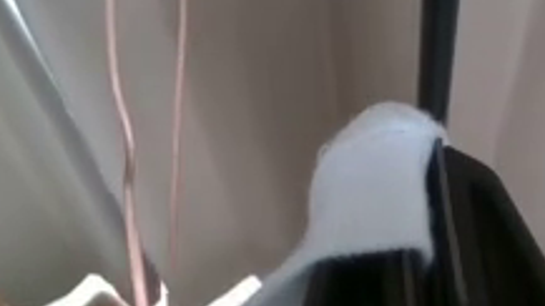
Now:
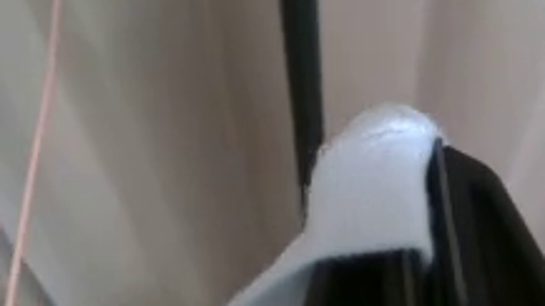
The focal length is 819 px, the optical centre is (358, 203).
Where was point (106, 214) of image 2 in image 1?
[201, 164]
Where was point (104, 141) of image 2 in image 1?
[207, 90]
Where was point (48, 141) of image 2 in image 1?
[153, 87]
